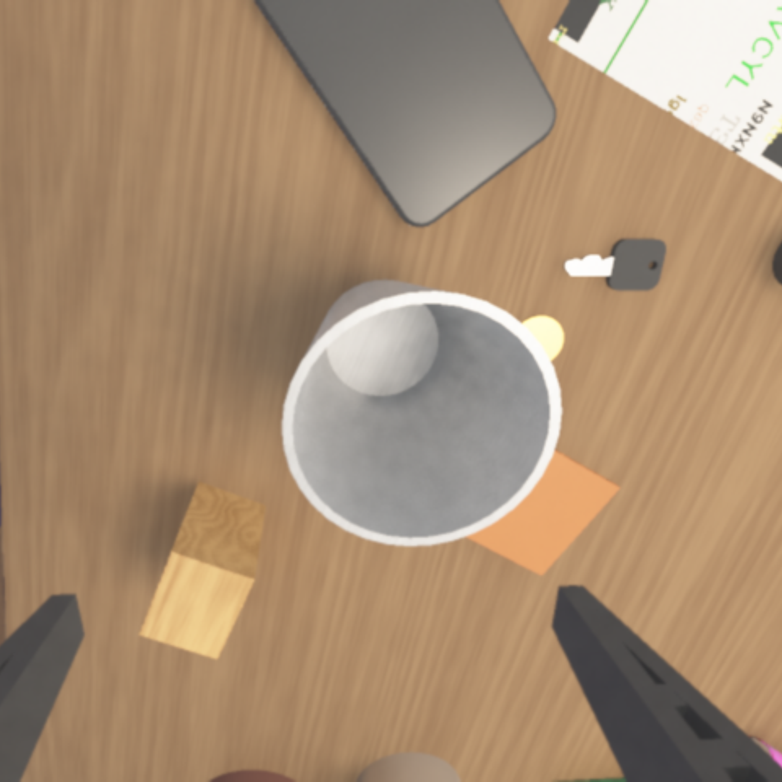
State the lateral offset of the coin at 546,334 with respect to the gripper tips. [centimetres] 11.0 centimeters to the right
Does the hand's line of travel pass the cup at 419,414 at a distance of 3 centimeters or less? no
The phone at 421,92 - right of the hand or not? yes
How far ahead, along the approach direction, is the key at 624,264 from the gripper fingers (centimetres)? 17.6 centimeters
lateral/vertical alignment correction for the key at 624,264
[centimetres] 14.0 centimeters to the right, 3.2 centimeters up
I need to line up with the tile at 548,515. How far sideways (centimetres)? 12.6 centimeters to the right
